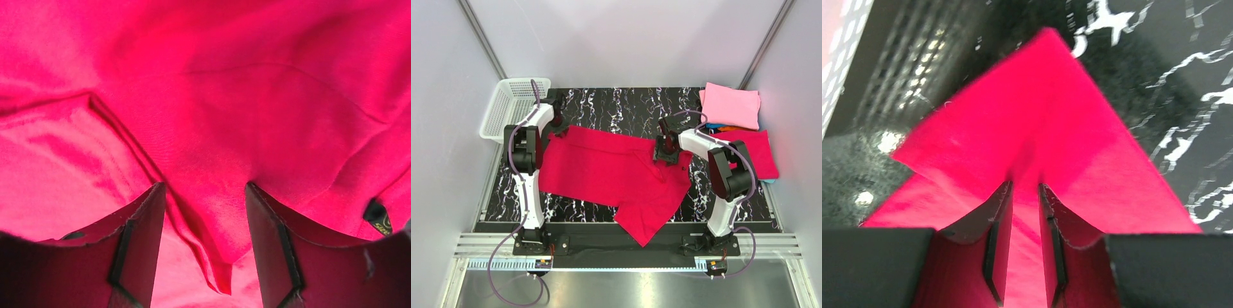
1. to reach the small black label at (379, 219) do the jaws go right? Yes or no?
Yes
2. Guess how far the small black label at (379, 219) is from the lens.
Around 0.141 m
